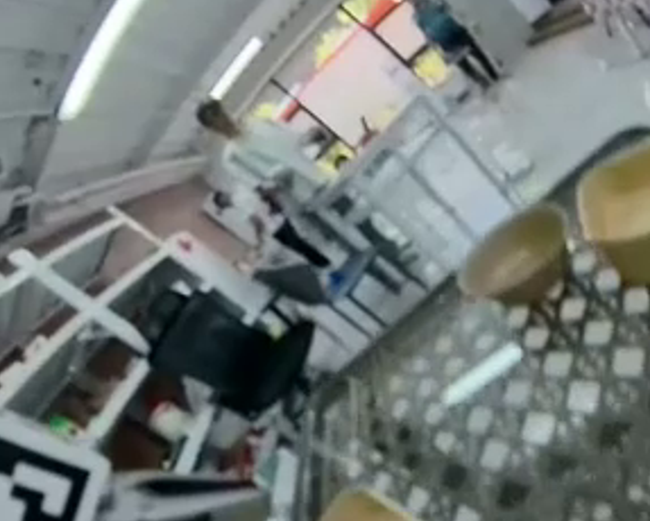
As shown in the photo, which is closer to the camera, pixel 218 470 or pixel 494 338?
pixel 494 338

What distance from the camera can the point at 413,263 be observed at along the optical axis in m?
2.27

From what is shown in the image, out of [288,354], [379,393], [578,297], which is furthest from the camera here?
[288,354]

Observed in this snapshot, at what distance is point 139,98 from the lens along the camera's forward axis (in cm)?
349.6

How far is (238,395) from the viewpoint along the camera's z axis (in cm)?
162.9

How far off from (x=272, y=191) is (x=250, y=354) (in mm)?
998

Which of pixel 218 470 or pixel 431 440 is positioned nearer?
pixel 431 440

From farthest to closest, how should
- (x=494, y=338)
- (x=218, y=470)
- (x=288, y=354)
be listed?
(x=218, y=470) > (x=288, y=354) > (x=494, y=338)

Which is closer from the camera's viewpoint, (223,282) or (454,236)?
(454,236)

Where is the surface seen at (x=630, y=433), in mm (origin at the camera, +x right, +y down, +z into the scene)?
(193, 93, 144)

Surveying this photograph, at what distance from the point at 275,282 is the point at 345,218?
641 millimetres

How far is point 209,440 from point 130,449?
1.776ft

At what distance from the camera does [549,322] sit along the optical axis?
267mm

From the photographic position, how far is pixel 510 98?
10.873ft

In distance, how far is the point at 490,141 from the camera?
2828 mm

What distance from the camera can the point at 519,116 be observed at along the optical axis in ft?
8.87

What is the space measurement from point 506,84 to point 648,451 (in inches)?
190.64

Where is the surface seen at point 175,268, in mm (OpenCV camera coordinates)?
(-1190, 22, 2675)

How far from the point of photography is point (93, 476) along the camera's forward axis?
122 mm

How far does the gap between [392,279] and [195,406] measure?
144.9 cm

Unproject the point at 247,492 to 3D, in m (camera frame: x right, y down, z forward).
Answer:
(-0.058, 0.157, 0.195)

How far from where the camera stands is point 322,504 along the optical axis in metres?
0.33

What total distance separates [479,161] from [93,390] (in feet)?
8.92
